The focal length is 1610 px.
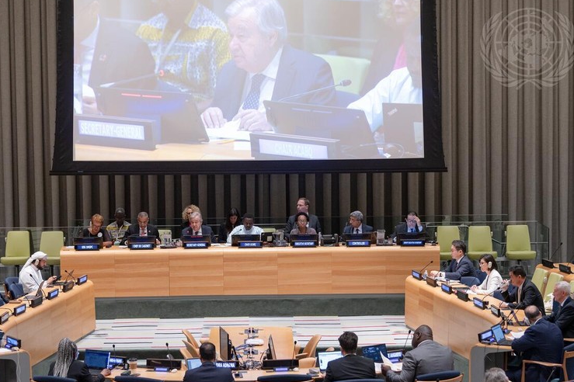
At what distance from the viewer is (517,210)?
103 ft

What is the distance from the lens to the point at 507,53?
3092cm

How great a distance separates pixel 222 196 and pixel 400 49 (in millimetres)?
5027

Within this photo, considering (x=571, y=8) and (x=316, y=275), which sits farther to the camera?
(x=571, y=8)

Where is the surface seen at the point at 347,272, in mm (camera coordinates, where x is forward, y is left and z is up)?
(22861, -859, -1151)

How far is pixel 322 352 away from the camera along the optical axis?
14.6 metres

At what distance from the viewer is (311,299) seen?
75.2 feet

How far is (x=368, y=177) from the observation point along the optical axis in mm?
31291

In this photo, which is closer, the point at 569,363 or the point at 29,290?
the point at 569,363

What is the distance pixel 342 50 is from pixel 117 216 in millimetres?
5161

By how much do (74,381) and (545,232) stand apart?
14.8 m

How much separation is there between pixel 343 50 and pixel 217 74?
223cm

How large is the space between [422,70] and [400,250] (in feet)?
18.1

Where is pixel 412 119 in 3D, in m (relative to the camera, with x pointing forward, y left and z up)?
(27.59, -2.15, 1.23)

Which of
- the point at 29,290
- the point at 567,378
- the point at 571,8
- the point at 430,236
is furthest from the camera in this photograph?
the point at 571,8

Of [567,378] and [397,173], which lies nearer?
[567,378]

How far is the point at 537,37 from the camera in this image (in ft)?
102

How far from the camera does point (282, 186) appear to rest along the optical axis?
30.6 meters

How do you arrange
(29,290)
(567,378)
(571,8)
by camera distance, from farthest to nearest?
(571,8) → (29,290) → (567,378)

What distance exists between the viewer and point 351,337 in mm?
13796

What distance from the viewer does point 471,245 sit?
26.5m

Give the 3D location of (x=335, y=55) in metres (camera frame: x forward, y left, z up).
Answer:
(27.75, -0.83, 2.33)

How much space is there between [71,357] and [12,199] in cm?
1676
